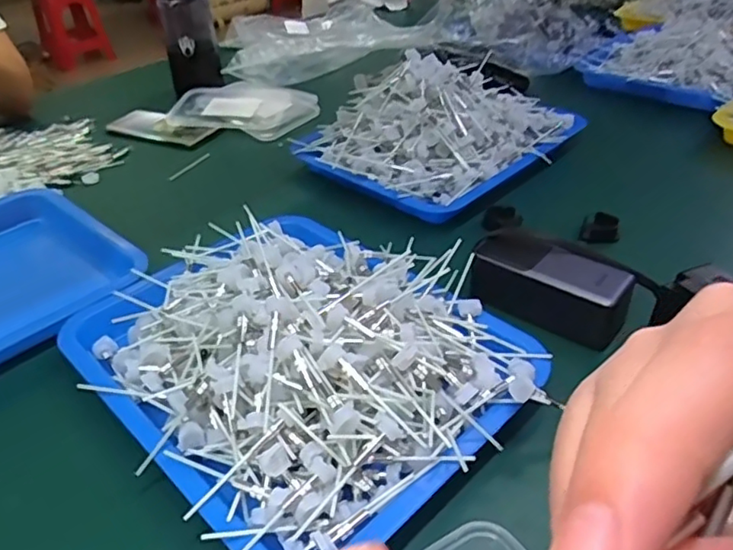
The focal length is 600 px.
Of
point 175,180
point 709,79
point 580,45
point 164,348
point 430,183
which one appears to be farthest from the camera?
point 580,45

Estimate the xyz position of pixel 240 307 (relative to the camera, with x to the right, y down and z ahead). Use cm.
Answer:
(-8.8, 2.3, 41.7)

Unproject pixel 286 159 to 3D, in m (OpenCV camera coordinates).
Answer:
(-0.109, -0.157, 0.815)

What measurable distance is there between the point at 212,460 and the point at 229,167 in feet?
1.651

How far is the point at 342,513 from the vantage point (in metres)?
0.364

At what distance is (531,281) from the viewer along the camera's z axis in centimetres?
50.5

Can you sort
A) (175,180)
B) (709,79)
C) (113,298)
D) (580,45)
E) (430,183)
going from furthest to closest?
(580,45) → (709,79) → (175,180) → (430,183) → (113,298)

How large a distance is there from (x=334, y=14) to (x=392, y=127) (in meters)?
0.707

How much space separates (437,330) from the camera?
45.2cm

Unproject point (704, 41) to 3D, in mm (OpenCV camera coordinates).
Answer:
(528, -365, 935)

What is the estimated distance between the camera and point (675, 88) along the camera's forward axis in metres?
0.889

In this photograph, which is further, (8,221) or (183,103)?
(183,103)

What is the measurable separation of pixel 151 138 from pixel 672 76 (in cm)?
77.5

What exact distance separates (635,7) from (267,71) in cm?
77.8

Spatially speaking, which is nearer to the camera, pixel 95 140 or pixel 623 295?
pixel 623 295

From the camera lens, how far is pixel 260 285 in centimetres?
46.2

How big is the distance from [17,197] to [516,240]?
1.896ft

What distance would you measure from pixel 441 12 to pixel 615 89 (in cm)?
35.5

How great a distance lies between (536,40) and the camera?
105.9 centimetres

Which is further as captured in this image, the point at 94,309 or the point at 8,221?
the point at 8,221

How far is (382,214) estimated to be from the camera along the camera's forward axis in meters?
0.700

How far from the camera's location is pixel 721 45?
0.942 m

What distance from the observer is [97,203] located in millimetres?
748
